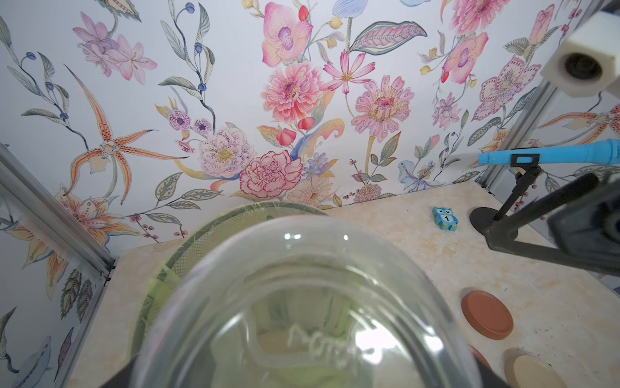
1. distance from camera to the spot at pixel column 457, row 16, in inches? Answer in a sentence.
From the lens, the spot at pixel column 457, row 16 is about 16.9 inches away.
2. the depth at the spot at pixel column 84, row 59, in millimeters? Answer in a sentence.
The spot at pixel column 84, row 59 sits 325 millimeters from the camera.
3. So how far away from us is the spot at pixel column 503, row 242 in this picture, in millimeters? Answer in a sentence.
The range from the camera to the spot at pixel column 503, row 242 is 161 millimeters.
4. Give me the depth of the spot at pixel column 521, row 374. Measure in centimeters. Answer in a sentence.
From the viewpoint of this photo, the spot at pixel column 521, row 374 is 36.9 centimeters away.
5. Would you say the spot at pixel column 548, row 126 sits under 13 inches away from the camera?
No
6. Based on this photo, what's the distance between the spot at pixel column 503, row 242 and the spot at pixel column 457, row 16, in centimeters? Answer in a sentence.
The real-world distance between the spot at pixel column 503, row 242 and the spot at pixel column 457, row 16 is approximately 47.4 centimeters.
